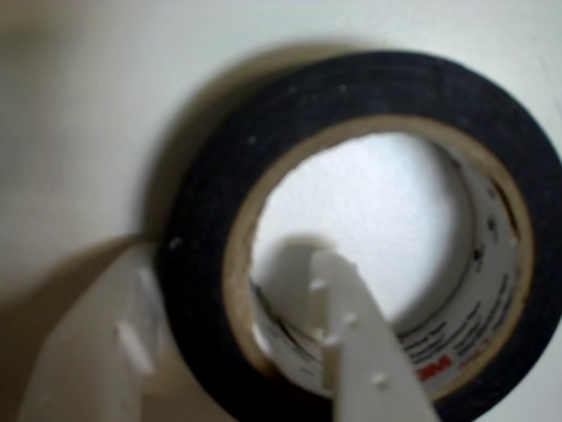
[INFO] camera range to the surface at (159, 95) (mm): 102
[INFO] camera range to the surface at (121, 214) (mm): 110
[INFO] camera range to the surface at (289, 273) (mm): 117
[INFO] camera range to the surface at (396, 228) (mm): 115
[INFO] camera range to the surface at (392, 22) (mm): 102
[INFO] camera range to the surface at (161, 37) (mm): 99
